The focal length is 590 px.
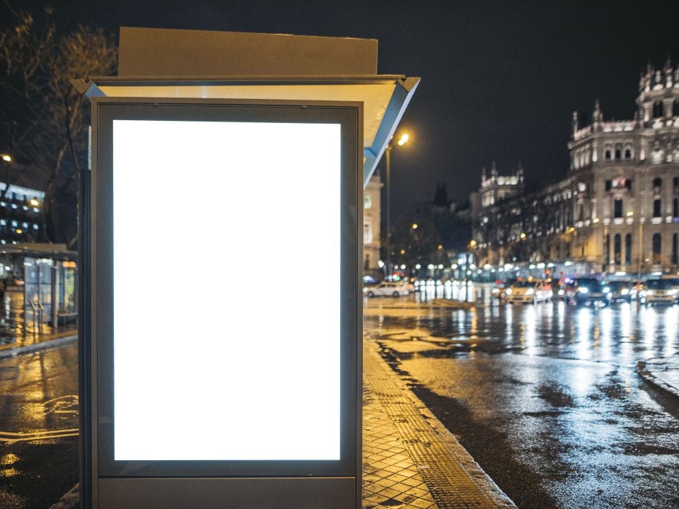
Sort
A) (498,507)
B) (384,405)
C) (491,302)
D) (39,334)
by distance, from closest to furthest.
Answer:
(498,507) < (384,405) < (39,334) < (491,302)

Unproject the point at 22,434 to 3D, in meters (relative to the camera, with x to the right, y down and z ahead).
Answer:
(-3.85, 2.19, 7.17)

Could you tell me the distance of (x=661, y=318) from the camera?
1041 inches

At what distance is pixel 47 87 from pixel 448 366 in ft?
63.2

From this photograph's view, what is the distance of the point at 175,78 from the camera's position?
3.58 meters

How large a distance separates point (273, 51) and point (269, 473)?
279 centimetres

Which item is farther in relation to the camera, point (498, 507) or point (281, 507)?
point (498, 507)

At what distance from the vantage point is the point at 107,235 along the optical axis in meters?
3.42

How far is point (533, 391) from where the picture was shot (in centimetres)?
1002

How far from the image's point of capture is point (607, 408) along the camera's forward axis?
8.78m

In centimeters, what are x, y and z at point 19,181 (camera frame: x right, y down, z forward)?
(-3128, -716, 5767)

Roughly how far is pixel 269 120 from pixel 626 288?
4609cm

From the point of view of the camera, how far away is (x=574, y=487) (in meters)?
5.48

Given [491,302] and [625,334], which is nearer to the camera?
[625,334]

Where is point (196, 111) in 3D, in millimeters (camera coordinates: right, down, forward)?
(-824, -825, 3395)

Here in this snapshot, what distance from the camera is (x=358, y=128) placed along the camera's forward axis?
3.44 meters

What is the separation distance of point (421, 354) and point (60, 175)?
70.9 feet

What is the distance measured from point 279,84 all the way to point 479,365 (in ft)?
33.9

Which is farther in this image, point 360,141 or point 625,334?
point 625,334

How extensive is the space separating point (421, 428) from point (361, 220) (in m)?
4.53

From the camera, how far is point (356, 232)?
340cm

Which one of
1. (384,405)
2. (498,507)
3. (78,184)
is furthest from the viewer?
(384,405)

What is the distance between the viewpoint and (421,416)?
788 cm
